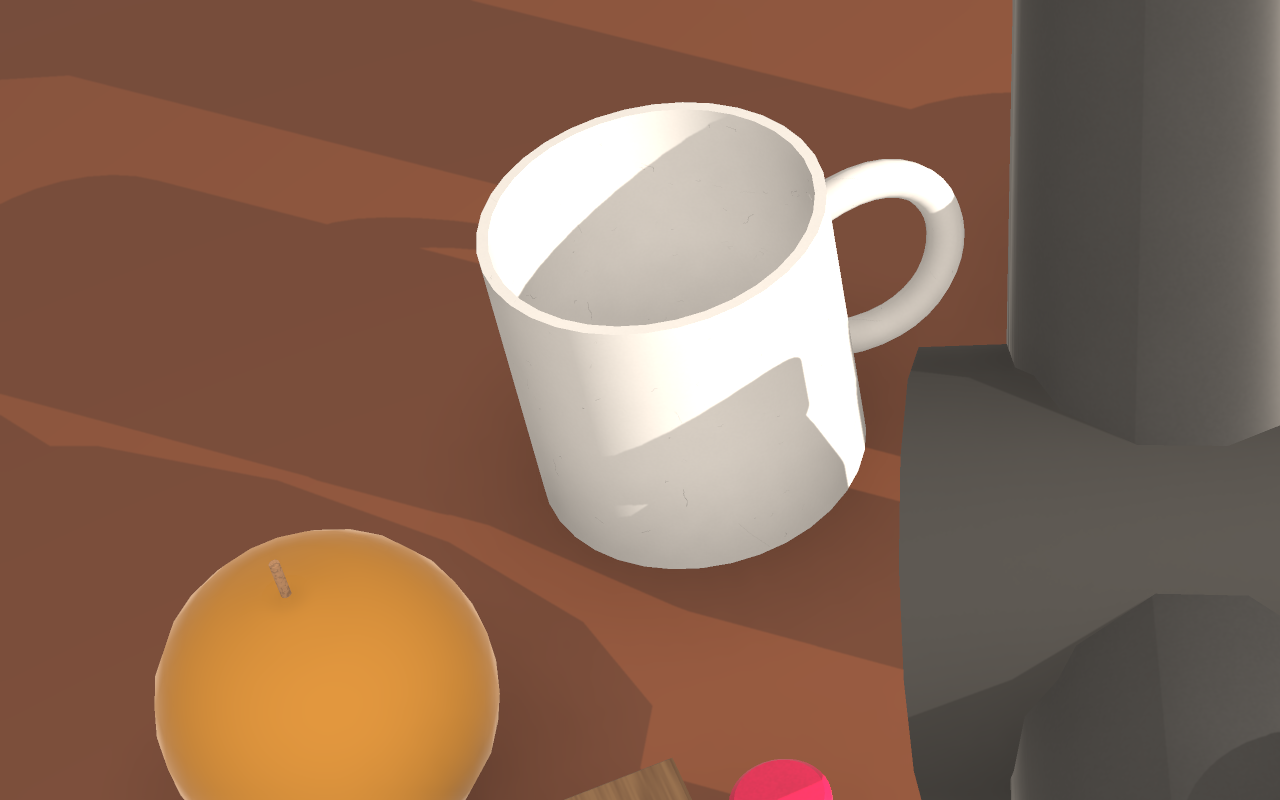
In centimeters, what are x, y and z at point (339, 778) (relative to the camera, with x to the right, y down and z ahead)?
(-6.7, 8.4, 58.2)

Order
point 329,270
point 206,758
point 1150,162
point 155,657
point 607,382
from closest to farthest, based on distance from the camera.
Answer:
point 1150,162 → point 206,758 → point 607,382 → point 155,657 → point 329,270

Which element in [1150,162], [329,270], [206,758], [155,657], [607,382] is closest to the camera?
[1150,162]

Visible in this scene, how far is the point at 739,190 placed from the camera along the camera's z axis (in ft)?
2.287

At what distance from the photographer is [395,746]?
1.920 feet

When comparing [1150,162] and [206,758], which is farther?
[206,758]

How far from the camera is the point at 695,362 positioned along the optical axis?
24.85 inches

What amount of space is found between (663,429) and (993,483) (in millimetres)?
197

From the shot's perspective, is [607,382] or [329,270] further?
[329,270]

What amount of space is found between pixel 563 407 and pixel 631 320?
8.3cm

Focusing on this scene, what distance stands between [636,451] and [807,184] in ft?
0.268

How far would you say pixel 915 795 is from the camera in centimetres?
61.6

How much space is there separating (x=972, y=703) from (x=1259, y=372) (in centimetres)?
7.5

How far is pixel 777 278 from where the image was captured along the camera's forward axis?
62.9cm

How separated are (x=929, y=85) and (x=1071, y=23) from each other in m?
0.355

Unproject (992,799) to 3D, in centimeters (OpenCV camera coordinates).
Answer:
(6.4, 7.2, 47.4)

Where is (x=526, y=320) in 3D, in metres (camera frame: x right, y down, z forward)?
(-0.028, -0.019, 0.638)

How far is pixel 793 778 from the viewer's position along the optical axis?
597mm

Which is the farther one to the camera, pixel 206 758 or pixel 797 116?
pixel 797 116

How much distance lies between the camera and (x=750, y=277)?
2.360 feet

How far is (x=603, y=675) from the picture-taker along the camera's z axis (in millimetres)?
660

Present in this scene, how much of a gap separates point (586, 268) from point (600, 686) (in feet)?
0.395

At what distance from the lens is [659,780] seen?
1.910 feet
